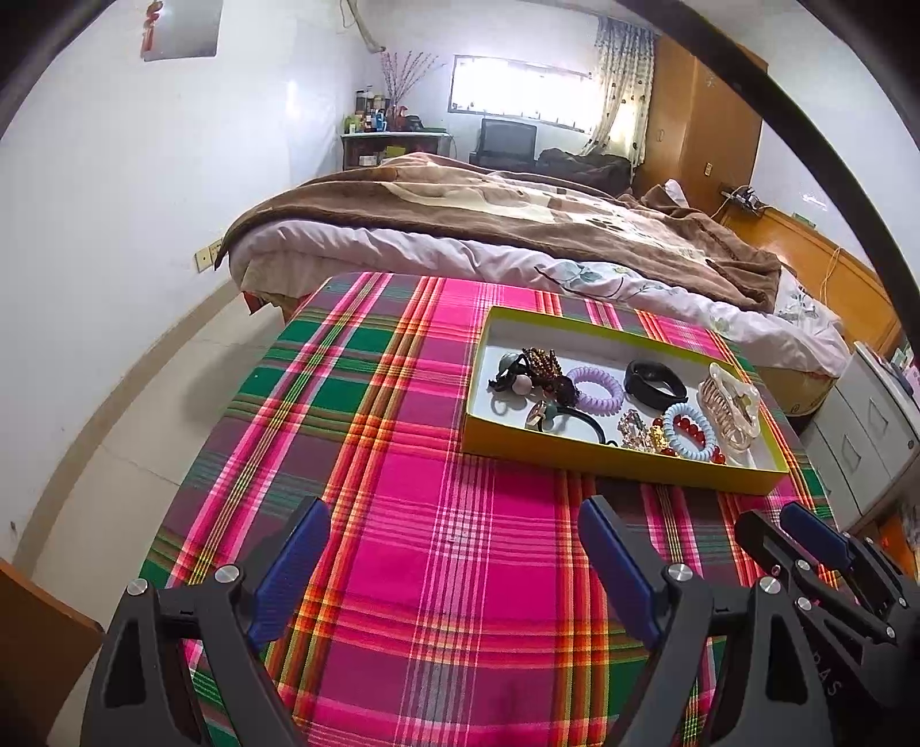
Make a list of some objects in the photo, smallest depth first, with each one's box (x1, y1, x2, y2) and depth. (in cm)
yellow shallow box: [461, 306, 788, 495]; 20.9 cm
light blue coil bracelet: [662, 402, 717, 461]; 23.1 cm
purple coil hair tie: [566, 366, 625, 415]; 26.4 cm
black hair tie: [624, 360, 688, 413]; 29.7 cm
bed: [217, 154, 849, 415]; 75.0 cm
brown blanket: [216, 153, 781, 313]; 111.7 cm
black office chair: [469, 118, 537, 172]; 212.2 cm

